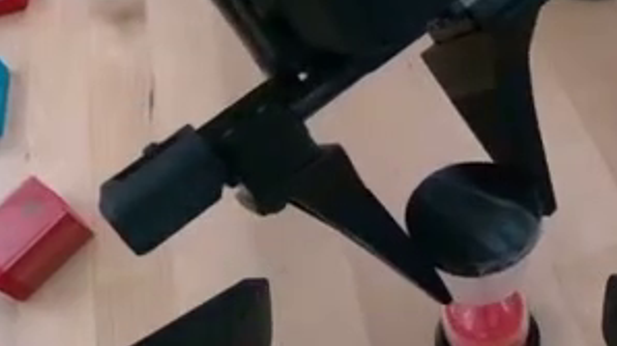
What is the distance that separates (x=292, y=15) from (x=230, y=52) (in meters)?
0.280

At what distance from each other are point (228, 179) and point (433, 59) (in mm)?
98

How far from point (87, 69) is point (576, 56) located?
0.324 metres

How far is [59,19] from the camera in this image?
528mm

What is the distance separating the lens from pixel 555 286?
303 mm

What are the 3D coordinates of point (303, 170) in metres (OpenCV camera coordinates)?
(-0.001, 0.000, 0.192)

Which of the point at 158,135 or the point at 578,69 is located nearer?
the point at 578,69

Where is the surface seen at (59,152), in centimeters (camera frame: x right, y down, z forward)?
(-15.8, -1.3, 45.2)

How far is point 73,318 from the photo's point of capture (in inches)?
14.94

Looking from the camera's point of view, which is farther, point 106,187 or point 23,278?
point 23,278

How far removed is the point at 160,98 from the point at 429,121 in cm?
18.0

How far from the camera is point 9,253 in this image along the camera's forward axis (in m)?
0.383

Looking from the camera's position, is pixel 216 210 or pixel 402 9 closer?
pixel 402 9

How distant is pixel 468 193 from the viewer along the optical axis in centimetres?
22.8

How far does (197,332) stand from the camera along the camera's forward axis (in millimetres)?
85

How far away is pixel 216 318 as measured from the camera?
0.296 ft

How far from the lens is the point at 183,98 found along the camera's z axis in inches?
17.48

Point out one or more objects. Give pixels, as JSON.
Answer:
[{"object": "red-sand hourglass", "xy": [487, 318]}]
